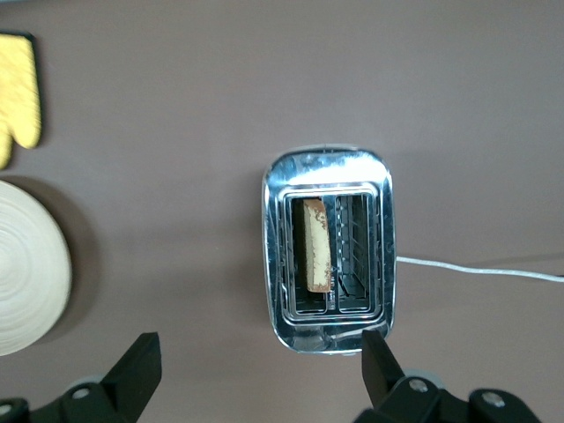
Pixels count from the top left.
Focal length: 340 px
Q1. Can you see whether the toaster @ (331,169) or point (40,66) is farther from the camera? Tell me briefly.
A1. Farther: point (40,66)

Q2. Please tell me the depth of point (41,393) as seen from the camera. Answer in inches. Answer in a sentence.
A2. The depth is 24.5 inches.

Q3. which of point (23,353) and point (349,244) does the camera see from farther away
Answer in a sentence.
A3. My answer is point (23,353).

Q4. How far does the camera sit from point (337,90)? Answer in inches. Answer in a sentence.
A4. I'd say 21.9 inches.

